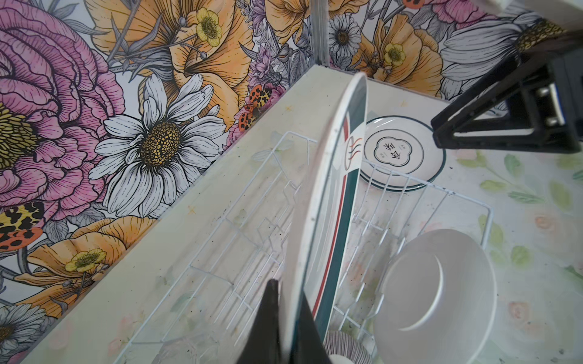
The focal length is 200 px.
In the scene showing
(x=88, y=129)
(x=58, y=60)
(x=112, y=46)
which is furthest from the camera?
(x=88, y=129)

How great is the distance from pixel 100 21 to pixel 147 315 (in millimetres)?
487

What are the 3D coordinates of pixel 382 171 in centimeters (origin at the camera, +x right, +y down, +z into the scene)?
(20.4, -0.7, 42.6)

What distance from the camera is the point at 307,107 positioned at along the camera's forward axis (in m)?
0.600

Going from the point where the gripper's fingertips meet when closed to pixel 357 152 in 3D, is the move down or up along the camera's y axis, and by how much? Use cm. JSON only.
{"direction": "up", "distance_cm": 6.7}

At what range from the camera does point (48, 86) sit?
0.988ft

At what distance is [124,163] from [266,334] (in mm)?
485

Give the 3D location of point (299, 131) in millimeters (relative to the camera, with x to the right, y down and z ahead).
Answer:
(42, -112, 559)

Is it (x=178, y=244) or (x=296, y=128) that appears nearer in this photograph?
(x=178, y=244)

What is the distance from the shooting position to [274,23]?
1.774 feet

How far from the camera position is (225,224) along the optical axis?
467mm

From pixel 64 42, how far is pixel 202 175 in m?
0.341

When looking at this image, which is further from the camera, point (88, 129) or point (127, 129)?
point (127, 129)

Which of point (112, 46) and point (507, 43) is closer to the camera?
point (112, 46)

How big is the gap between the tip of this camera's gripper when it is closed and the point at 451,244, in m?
0.229

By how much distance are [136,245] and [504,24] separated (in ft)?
2.955

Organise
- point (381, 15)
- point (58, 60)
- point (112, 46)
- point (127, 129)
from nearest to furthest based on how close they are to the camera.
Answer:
1. point (58, 60)
2. point (112, 46)
3. point (127, 129)
4. point (381, 15)

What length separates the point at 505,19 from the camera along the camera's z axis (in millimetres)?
396

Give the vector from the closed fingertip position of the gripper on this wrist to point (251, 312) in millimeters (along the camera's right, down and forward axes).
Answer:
(-58, 180, 272)

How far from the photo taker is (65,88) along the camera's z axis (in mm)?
315

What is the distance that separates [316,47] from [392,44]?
0.243 meters

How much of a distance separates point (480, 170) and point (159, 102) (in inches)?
25.76

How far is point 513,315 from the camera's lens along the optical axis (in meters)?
0.293

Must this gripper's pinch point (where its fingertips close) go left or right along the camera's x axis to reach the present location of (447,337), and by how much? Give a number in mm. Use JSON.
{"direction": "right", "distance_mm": 157}

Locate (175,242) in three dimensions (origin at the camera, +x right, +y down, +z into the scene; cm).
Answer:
(-25.0, 14.5, 47.0)

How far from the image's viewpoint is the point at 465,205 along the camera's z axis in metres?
0.377

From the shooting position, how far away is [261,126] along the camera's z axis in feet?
1.971
